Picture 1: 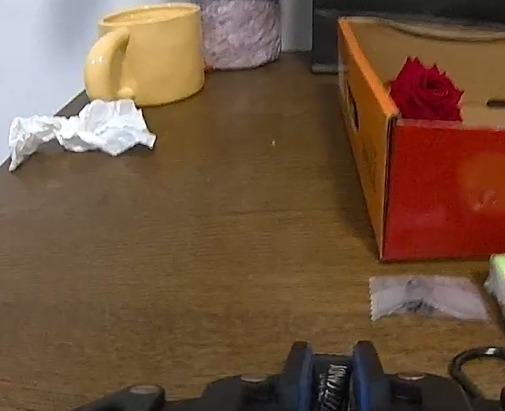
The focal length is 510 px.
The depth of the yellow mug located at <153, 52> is 41.6 cm.
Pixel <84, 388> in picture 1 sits 18.1 cm from the camera.
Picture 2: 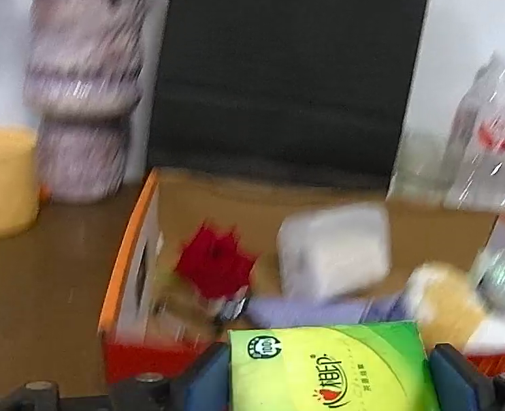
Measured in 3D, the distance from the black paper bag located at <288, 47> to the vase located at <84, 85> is 20.5 cm.
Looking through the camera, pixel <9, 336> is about 30.5 cm away.
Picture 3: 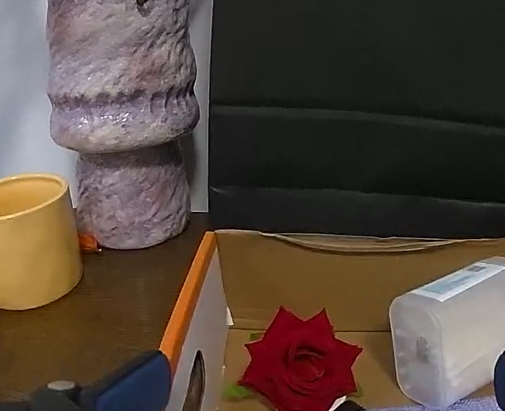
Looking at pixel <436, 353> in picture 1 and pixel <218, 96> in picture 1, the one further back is pixel <218, 96> in picture 1.
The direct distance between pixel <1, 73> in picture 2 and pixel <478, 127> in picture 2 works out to 60.6 cm.
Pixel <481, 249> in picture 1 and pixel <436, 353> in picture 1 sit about 6.8 cm from each other.
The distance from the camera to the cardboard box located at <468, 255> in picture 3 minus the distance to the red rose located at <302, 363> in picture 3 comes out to 5.3 cm.
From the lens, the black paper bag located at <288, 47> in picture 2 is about 48.2 cm away.
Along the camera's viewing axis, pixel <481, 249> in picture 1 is 22.4 cm out.
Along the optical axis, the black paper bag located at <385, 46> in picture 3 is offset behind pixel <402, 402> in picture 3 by 8.6 cm.
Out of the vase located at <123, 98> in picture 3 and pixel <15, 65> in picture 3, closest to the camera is the vase located at <123, 98> in picture 3.
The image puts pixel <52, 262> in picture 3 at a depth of 36.3 cm.
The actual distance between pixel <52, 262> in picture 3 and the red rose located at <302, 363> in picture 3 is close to 21.5 cm.
